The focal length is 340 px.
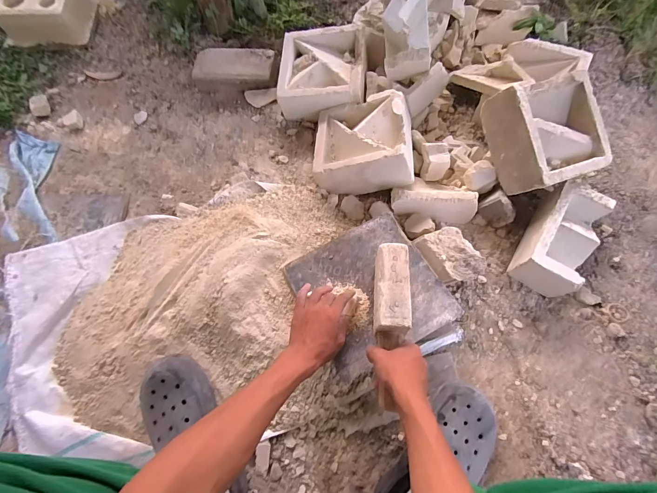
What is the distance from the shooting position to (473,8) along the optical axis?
0.89m

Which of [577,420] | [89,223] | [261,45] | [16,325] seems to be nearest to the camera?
[577,420]

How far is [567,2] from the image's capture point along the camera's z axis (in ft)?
3.04

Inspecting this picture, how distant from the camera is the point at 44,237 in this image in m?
0.76

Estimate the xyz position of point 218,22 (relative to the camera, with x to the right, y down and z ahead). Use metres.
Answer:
(-0.303, -0.619, 0.946)

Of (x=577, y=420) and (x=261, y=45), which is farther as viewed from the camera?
(x=261, y=45)

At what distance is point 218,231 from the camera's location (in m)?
0.72

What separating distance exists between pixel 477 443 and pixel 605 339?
0.33m

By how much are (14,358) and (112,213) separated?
13.33 inches

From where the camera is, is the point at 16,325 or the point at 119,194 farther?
the point at 119,194

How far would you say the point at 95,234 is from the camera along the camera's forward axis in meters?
0.77

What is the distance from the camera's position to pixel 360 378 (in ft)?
2.07

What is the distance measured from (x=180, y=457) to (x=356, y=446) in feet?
1.22

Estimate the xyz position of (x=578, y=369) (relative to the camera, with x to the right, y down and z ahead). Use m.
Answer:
(0.463, 0.227, 0.634)

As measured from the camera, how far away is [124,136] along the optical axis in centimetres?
89.8

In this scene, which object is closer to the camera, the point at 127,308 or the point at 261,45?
the point at 127,308

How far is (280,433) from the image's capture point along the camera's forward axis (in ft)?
1.99

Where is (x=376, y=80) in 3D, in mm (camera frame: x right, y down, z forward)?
(116, -400, 824)

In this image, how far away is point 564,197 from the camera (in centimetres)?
65.6

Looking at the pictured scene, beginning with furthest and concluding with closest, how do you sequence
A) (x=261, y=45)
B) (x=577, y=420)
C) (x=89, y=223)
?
(x=261, y=45) → (x=89, y=223) → (x=577, y=420)

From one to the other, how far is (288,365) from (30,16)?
1.29 metres

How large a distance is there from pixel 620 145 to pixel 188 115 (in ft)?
3.46

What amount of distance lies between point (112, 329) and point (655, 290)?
1.06 m
